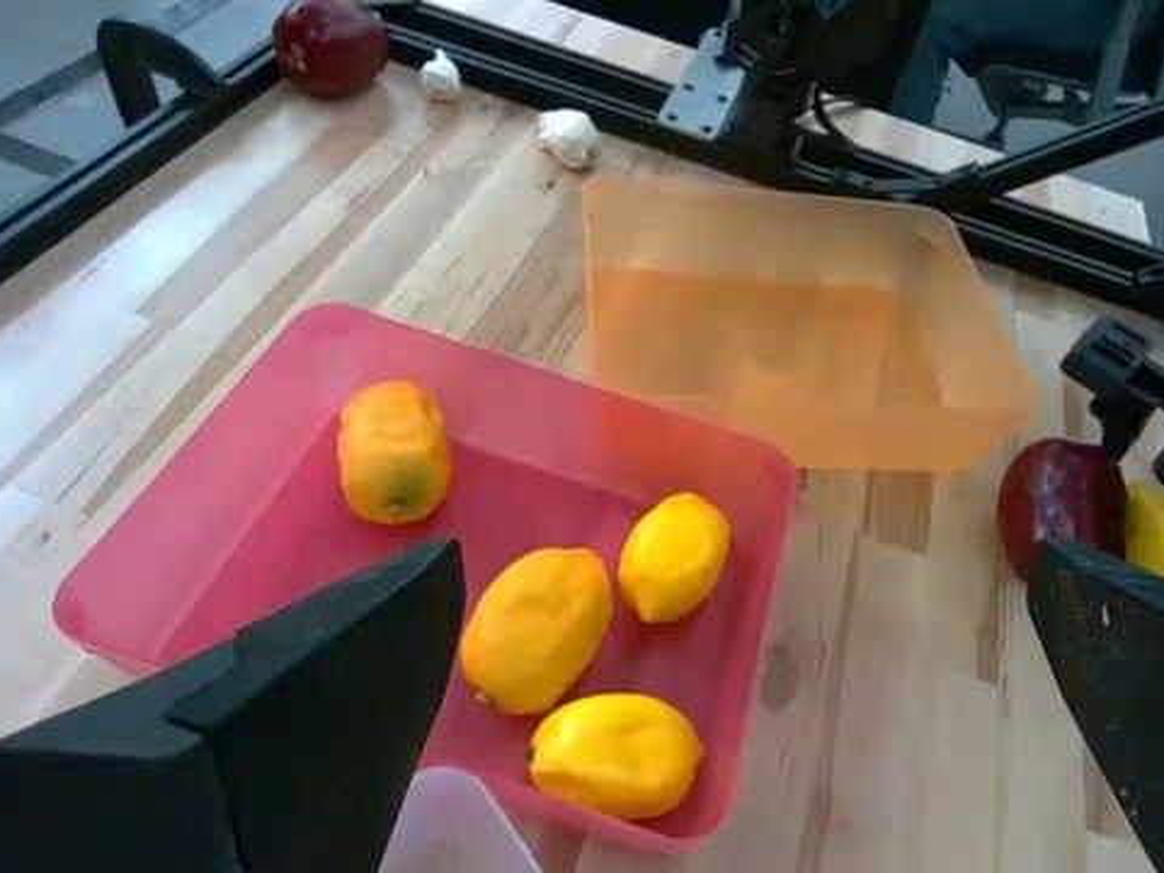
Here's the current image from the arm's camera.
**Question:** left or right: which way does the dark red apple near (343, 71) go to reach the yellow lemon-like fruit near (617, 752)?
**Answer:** Right.

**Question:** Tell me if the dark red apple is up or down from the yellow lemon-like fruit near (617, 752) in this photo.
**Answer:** Up.

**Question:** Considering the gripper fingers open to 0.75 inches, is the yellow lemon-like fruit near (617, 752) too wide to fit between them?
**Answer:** Yes.

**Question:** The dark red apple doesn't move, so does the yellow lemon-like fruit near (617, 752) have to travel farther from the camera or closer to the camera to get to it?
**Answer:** Farther.

